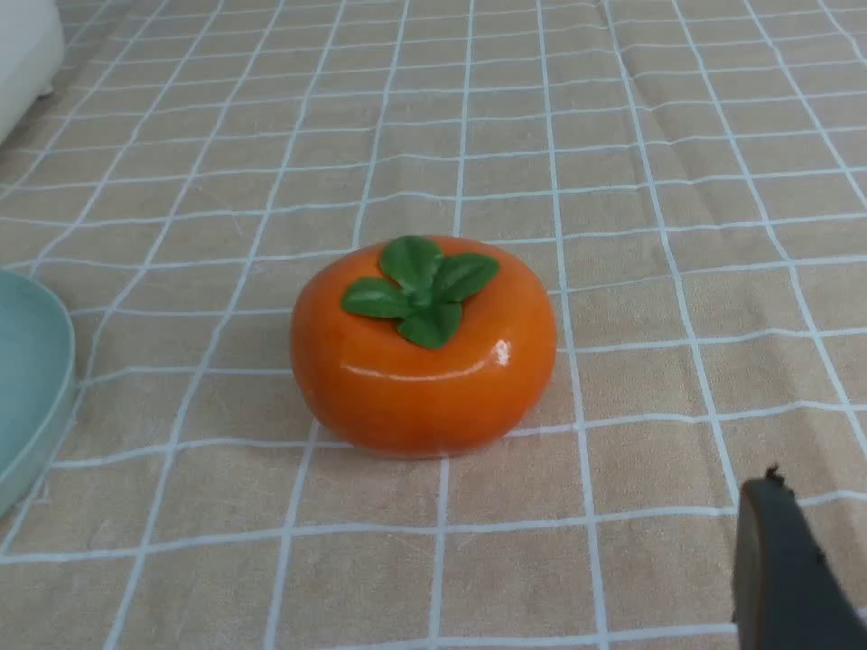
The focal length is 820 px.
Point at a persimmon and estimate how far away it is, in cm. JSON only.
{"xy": [424, 362], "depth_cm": 25.2}
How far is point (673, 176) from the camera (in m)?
0.419
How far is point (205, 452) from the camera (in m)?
0.296
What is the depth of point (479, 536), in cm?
26.4
